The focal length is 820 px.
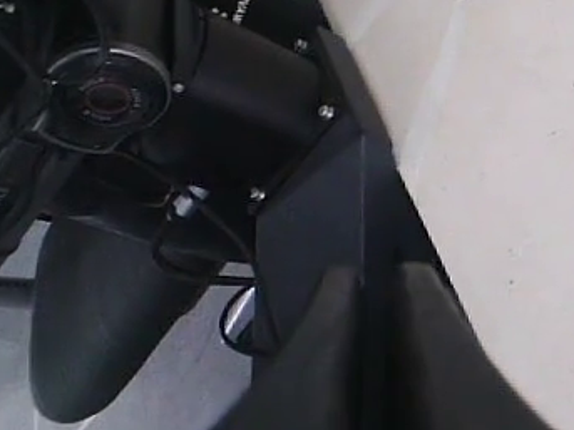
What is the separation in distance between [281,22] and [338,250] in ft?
0.64

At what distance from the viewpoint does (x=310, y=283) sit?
479 mm

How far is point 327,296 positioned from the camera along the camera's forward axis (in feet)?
0.35

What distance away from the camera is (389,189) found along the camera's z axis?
0.47 meters

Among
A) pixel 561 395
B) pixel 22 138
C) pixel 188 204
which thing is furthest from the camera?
pixel 188 204

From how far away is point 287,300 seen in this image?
492mm

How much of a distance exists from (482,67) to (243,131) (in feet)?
0.47

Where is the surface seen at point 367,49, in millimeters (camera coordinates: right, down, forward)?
(53, -111, 545)

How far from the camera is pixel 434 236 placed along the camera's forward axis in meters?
0.43

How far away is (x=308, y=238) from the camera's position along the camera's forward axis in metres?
0.49

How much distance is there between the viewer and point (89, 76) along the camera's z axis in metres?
0.41

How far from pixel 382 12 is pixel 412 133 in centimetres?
11.1

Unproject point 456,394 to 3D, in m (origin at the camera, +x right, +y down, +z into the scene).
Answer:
(0.017, 0.018, 0.085)

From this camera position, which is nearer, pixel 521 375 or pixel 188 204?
pixel 521 375

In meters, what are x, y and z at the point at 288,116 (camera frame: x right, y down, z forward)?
(0.001, -0.058, 0.488)

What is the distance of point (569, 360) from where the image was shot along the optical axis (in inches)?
13.54

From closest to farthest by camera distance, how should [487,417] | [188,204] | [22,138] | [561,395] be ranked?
[487,417]
[561,395]
[22,138]
[188,204]

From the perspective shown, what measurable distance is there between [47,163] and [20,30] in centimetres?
7.2

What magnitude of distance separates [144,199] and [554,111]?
0.28m

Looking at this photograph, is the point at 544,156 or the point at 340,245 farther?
the point at 340,245

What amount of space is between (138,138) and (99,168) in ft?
0.17

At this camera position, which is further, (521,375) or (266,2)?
(266,2)

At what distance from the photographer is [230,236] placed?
546 millimetres
